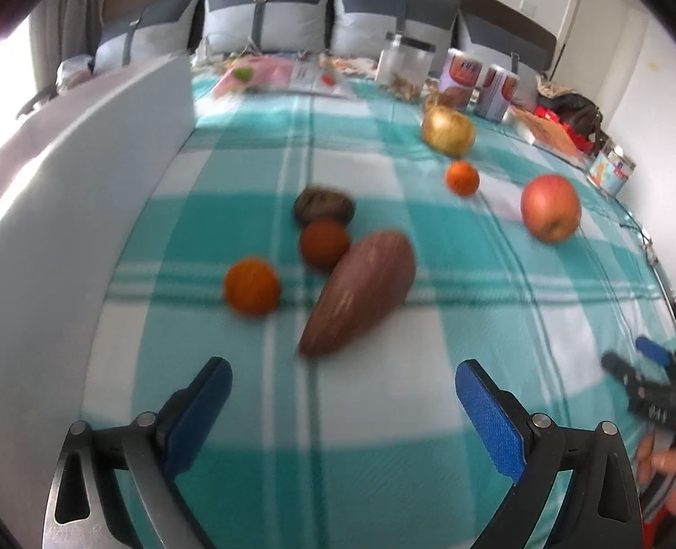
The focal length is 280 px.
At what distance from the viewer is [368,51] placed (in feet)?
2.927

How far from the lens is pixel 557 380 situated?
143mm

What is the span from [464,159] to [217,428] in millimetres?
353

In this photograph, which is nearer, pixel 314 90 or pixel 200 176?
pixel 200 176

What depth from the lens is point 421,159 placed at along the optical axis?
0.273 m

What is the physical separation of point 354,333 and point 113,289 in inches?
6.34

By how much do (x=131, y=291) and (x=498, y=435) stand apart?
205mm

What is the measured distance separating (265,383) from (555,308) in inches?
8.92

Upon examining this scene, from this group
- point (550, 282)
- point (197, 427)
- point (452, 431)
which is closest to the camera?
point (197, 427)

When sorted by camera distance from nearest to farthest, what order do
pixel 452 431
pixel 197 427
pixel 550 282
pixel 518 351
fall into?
1. pixel 197 427
2. pixel 452 431
3. pixel 518 351
4. pixel 550 282

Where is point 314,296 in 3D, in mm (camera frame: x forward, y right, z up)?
(163, -14, -13)

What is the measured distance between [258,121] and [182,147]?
0.311 ft

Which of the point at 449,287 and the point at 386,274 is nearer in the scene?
the point at 386,274

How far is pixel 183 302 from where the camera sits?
5.80 inches

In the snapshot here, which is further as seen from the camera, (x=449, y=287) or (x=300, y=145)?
(x=300, y=145)

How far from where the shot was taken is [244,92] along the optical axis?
1.105ft

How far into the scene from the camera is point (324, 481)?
10.4cm

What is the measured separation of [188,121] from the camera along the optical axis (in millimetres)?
245

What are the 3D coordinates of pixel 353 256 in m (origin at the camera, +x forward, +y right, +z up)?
(0.142, 0.008, 0.009)

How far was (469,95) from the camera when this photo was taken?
1.248 feet

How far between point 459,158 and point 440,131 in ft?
0.146

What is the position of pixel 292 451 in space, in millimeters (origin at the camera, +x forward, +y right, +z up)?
(111, -22, -83)

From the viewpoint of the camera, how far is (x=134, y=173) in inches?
6.42
